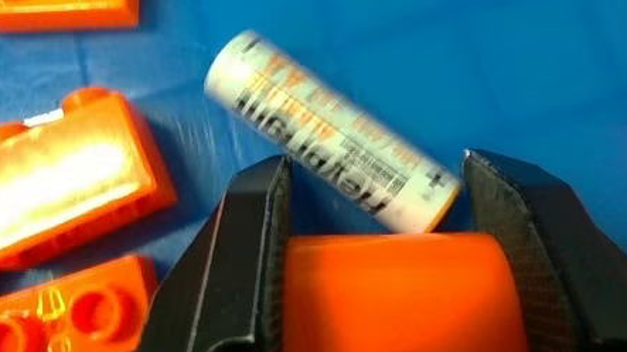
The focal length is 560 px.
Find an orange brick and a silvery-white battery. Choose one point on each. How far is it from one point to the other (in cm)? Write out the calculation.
Orange brick: at (53, 185), depth ≈ 8.9 cm
Silvery-white battery: at (254, 79), depth ≈ 9.8 cm
Gap in the image plane ≈ 3.6 cm
Depth gap = 9.8 - 8.9 = 0.9 cm
Straight-line distance = √(gap in the image plane² + depth gap²) = √(3.6² + 0.9²) = 3.7 cm
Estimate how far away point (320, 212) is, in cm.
10.4
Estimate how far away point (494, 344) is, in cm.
7.6
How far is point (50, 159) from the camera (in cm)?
9.0
